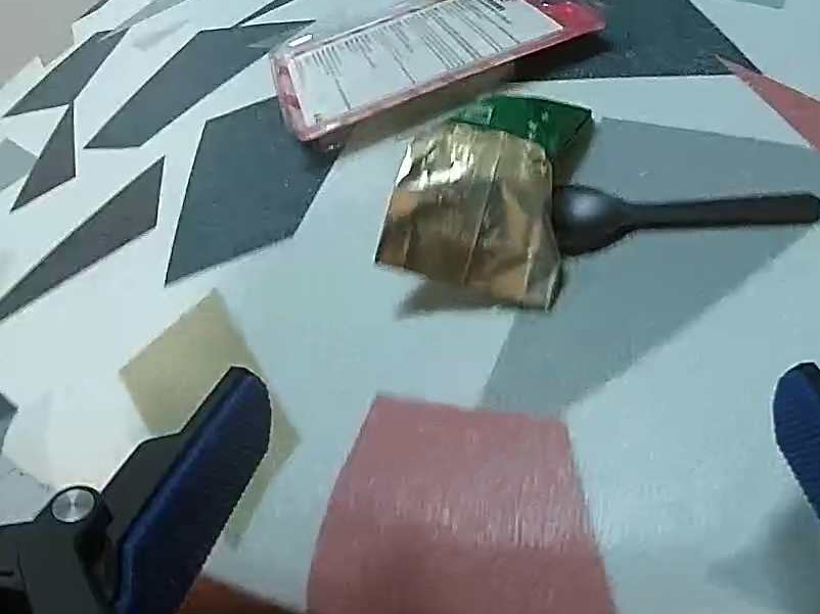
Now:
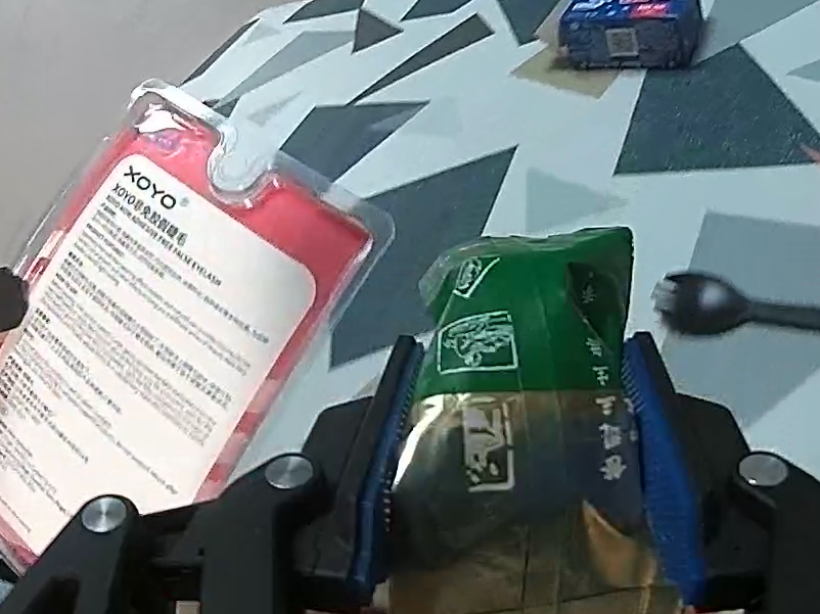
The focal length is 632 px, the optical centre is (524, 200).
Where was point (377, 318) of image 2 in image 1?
[221, 230]
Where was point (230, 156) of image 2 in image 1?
moved
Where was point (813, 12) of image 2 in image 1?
out of view
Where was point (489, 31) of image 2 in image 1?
out of view
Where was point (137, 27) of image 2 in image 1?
out of view
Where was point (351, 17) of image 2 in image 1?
out of view
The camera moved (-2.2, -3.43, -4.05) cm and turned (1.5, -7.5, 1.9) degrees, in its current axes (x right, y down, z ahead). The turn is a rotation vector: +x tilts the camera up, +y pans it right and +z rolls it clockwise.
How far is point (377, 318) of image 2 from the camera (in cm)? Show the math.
In image 1: (221, 230)
Lens distortion: too large to triangulate
Depth ≈ 29.6 cm
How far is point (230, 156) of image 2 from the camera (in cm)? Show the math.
In image 1: it moved, so can't triangulate
Depth ≈ 17.5 cm
